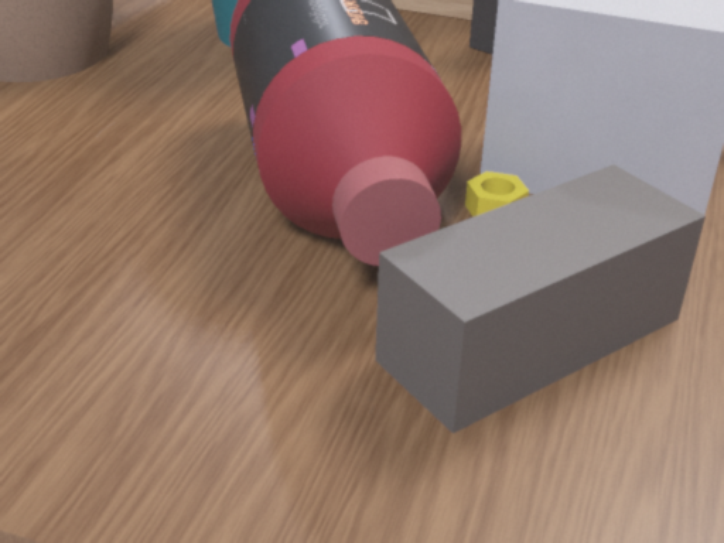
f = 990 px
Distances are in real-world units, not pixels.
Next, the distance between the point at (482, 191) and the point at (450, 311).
approx. 0.11 m

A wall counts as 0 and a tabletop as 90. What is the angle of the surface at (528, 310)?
approx. 0°

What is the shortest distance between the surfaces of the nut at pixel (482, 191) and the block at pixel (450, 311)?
approx. 0.03 m

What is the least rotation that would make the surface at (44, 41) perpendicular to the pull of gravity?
approx. 80°

